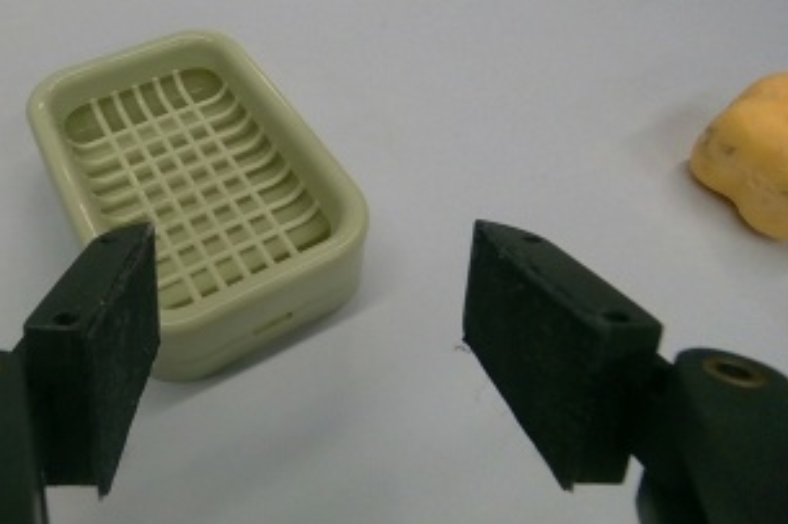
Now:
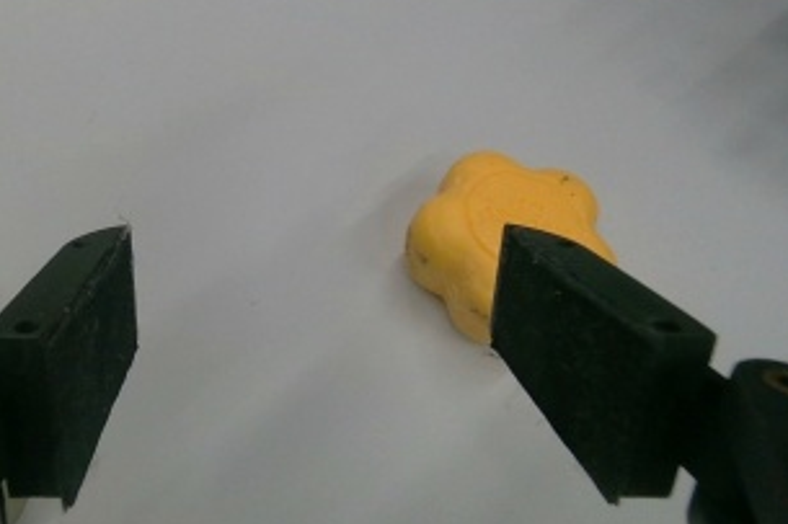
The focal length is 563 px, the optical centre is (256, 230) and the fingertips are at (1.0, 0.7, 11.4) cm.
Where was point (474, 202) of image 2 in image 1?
out of view
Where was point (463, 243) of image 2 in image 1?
[781, 133]
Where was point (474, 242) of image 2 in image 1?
out of view
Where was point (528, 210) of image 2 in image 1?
out of view
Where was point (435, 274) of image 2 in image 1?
[739, 165]
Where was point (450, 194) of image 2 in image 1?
[763, 98]
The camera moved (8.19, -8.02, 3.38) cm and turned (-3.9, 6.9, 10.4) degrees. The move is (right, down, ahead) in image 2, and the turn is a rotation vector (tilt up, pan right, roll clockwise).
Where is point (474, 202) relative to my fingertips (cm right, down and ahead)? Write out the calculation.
Match in image 1: out of view, so can't triangulate
Depth by eye: about 17.8 cm
Right of the camera = (x - centre x) * depth / focal length = (474 - 256) * 17.8 / 563 = 6.9 cm
Down from the camera = (y - centre y) * depth / focal length = (202 - 230) * 17.8 / 563 = -0.9 cm
Offset = (right, down, depth) - fingertips = (6.9, -0.9, 17.8) - (1.0, 0.7, 11.4) = (5.9, -1.6, 6.4) cm
Would the fingertips close on that exact spot? no
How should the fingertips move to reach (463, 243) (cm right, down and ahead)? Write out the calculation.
Match in image 1: (781, 133)
Lens distortion: small
Corrected for the turn = (781, 133) rotated by (3.9, -6.9, -10.4) degrees = (648, 23)
Parallax in y = 23 - 243 = -220 px
Pixels from centre = 23 - 230 = -207 px
Depth = (focal length * move down - pixels from centre * move ahead) / parallax = (563 * (-8.02) - (-207) * 3.38) / (-220) = (-4515.26 - (-699.66)) / (-220) = -3815.6 / (-220) = 17.3 cm
Right of the camera = (x - centre x) * depth / focal length = (463 - 256) * 17.3 / 563 = 6.4 cm
Down from the camera = (y - centre y) * depth / focal length = (243 - 230) * 17.3 / 563 = 0.4 cm
Offset = (right, down, depth) - fingertips = (6.4, 0.4, 17.3) - (1.0, 0.7, 11.4) = (5.4, -0.3, 5.9) cm
Would the fingertips close on that exact spot? no
